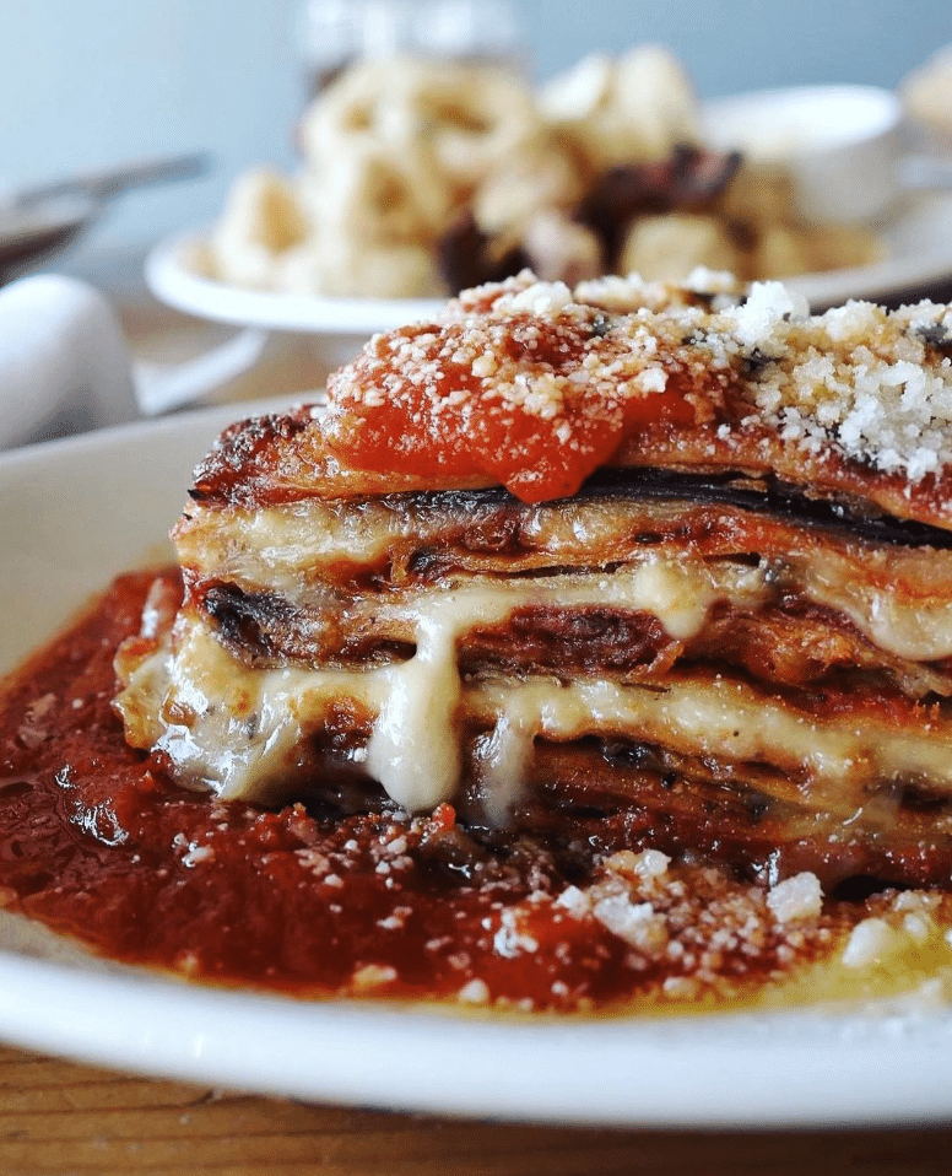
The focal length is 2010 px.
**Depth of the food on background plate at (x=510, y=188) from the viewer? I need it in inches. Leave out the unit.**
21.5

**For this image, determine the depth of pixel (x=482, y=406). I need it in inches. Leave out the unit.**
13.2

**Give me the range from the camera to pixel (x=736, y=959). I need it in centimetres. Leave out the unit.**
32.3

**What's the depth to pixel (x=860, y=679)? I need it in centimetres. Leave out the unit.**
34.3

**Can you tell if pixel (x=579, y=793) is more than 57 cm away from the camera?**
nope

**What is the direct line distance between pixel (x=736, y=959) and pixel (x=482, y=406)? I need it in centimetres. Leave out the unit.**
9.9

